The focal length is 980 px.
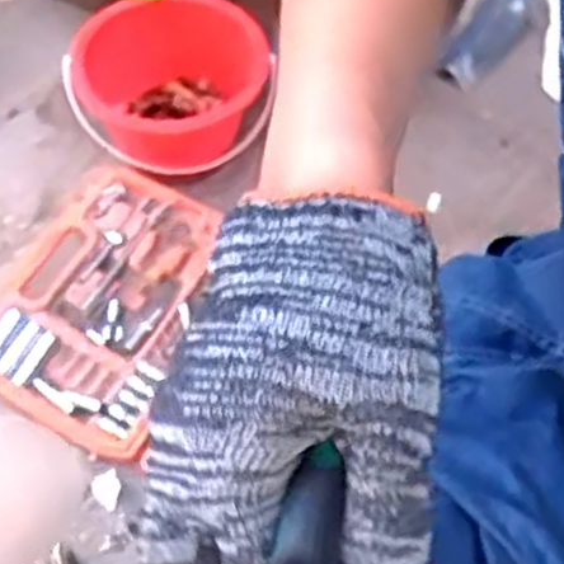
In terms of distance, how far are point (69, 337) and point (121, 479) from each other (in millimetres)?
134

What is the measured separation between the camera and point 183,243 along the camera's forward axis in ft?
3.025

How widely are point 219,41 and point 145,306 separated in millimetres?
280

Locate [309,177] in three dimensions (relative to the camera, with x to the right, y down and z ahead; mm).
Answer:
(8, -32, 294)

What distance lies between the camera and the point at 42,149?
3.245ft

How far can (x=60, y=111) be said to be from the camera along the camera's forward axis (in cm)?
102.5

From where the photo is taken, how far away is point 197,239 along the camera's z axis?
928mm

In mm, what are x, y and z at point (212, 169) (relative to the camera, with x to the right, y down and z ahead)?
(-69, -112, 970)

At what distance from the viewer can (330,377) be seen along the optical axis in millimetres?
257

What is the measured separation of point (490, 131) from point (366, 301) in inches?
32.24

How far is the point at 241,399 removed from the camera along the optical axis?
253mm

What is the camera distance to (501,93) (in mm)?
1054

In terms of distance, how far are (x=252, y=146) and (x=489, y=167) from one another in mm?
252

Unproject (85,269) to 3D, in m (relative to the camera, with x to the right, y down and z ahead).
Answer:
(-0.179, -0.011, 0.889)

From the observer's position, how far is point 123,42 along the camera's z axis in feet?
3.072

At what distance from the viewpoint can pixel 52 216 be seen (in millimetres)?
941
